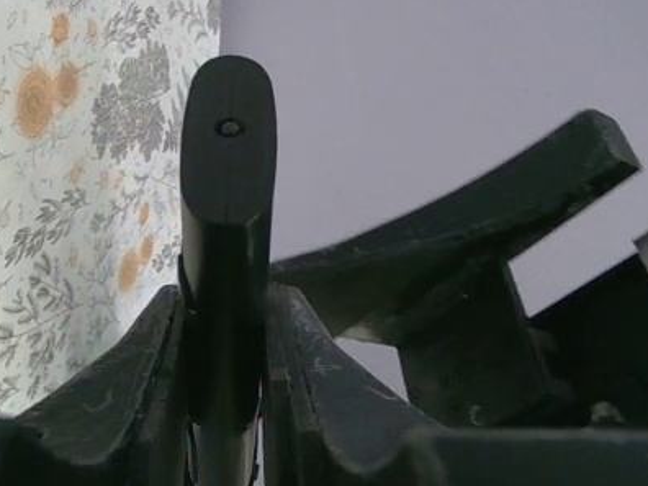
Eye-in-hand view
distance from camera to the remote control at x=226, y=187? Tell me briefly.
Roughly 4.1 inches from the viewpoint.
In this picture, how far from the camera is the surface at x=162, y=210? Tell me briefly.
26.5 inches.
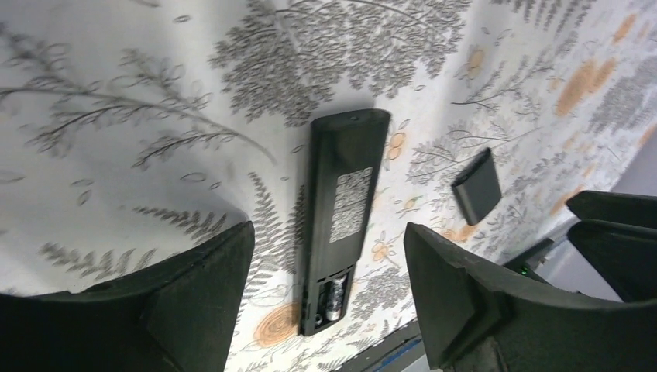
distance from camera to the black remote control at x=345, y=217? Tell me briefly.
Roughly 6.4 inches from the viewpoint.
In this picture, how far from the camera is the surface at x=18, y=43? Tell me briefly.
3.1 inches.
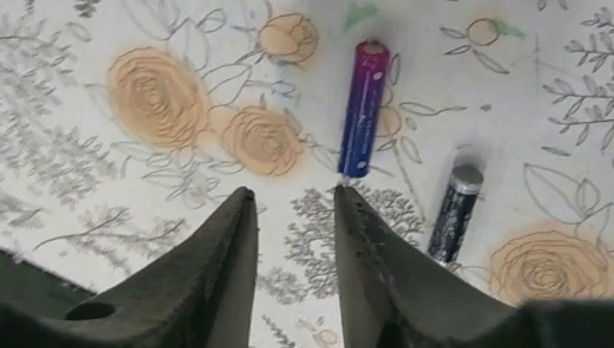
distance from camera to the surface at x=39, y=290? Tell me briefly.
Roughly 11.4 inches from the viewpoint.
In this picture, how far from the camera is the surface at x=367, y=143? Tell me briefly.
7.3 inches.
